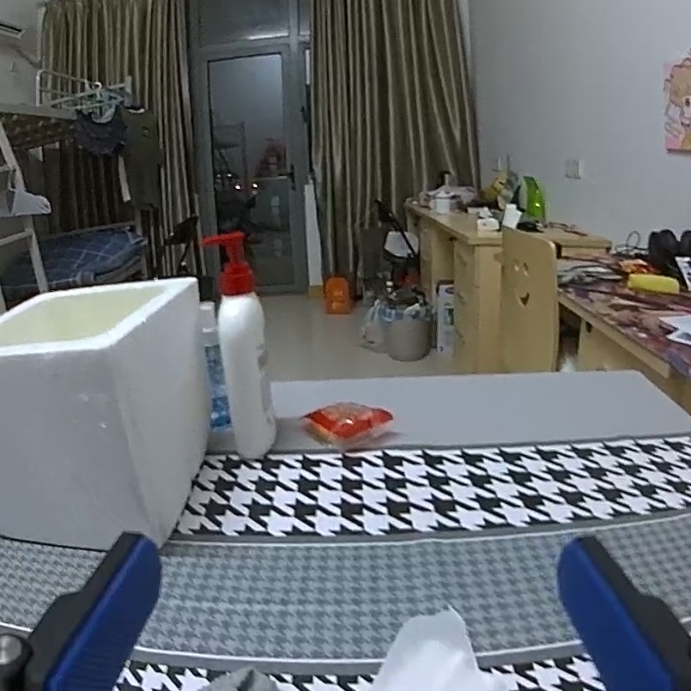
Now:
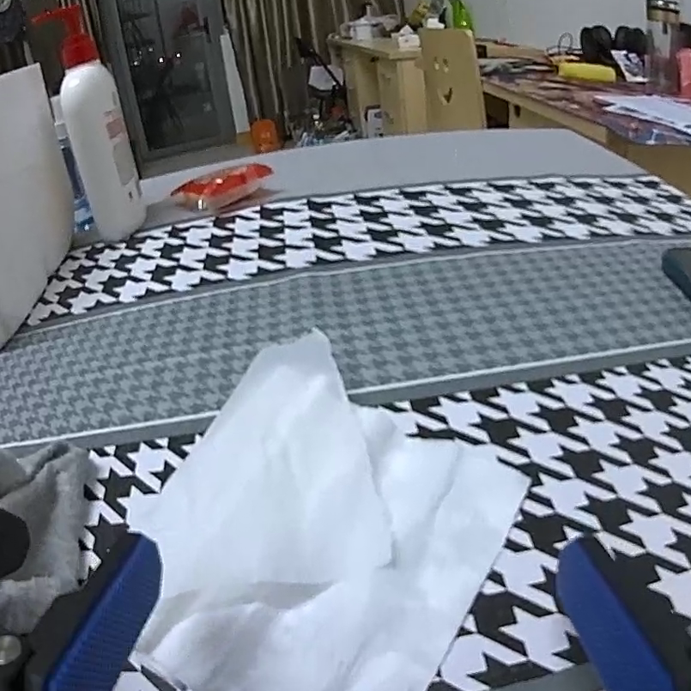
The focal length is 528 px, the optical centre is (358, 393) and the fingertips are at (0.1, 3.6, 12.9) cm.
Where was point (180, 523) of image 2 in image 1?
out of view
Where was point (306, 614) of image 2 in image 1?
out of view
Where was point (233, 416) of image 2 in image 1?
[396, 674]
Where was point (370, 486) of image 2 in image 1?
out of view
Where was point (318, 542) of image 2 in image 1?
out of view
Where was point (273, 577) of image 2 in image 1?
out of view
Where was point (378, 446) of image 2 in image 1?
out of view
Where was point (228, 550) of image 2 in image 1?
out of view
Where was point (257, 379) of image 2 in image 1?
[413, 647]
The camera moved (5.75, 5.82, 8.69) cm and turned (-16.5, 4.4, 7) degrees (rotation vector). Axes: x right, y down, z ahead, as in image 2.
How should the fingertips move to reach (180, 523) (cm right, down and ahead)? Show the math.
Match in image 1: out of view, so can't triangulate
Depth ≈ 14.8 cm
Right of the camera ≈ -5.3 cm
Down from the camera ≈ 3.9 cm
Offset = (right, down, depth) - fingertips = (-5.3, 3.9, 14.8) - (0.1, 3.6, 12.9) = (-5.4, 0.3, 1.9) cm
Between the fingers? no
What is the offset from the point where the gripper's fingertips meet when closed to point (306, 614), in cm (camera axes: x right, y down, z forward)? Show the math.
Match in image 1: out of view, so can't triangulate
Depth ≈ 13.9 cm
Right of the camera ≈ -1.4 cm
Down from the camera ≈ 6.2 cm
Offset = (right, down, depth) - fingertips = (-1.4, 6.2, 13.9) - (0.1, 3.6, 12.9) = (-1.5, 2.6, 1.0) cm
Between the fingers? no
